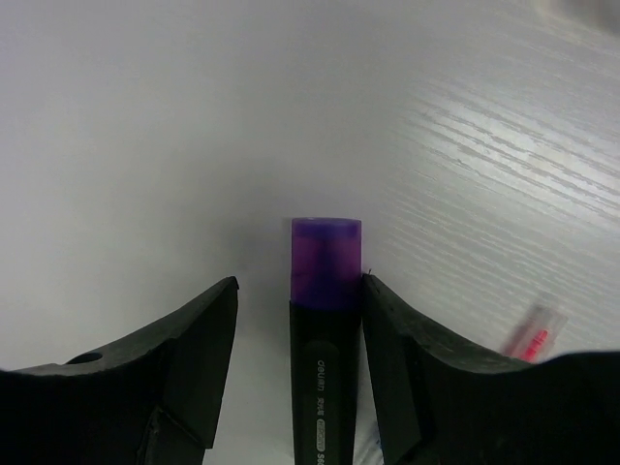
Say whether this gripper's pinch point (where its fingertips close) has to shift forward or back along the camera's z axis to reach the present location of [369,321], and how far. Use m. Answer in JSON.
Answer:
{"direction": "back", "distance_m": 0.025}

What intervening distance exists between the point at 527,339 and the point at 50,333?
0.209 metres

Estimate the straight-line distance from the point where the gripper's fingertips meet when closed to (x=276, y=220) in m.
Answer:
0.027

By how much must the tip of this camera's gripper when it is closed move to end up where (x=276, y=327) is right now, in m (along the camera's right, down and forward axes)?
(-0.009, 0.019, 0.010)

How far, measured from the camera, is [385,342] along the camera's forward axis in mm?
99

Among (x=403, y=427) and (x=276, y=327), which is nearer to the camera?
(x=403, y=427)

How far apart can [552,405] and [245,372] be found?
0.145m

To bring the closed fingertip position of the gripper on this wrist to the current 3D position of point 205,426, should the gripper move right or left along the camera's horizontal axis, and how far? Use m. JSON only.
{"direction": "left", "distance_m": 0.024}

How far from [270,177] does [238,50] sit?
51 mm

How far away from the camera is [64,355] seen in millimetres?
181

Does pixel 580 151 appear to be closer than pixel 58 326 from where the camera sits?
Yes

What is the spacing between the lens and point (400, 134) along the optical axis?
0.463ft

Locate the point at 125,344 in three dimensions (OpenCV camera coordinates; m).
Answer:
(-0.041, 0.024, 0.084)

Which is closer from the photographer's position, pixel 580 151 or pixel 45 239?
pixel 580 151

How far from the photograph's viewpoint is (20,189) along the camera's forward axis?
174 mm

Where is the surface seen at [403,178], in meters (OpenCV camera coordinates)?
(0.034, -0.021, 0.143)

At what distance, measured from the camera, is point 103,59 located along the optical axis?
158mm

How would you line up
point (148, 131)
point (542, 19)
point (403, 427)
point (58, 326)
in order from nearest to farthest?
point (403, 427)
point (542, 19)
point (148, 131)
point (58, 326)

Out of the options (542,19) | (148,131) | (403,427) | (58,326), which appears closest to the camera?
(403,427)

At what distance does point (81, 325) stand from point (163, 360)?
0.128 metres

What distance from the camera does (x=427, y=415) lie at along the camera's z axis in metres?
0.064

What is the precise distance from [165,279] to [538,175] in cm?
15.3

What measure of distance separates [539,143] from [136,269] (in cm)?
16.8

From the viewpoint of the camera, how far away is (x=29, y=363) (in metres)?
0.185

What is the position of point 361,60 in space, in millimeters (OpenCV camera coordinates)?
(18, -64, 140)

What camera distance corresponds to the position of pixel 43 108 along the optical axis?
166mm

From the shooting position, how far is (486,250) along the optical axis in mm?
140
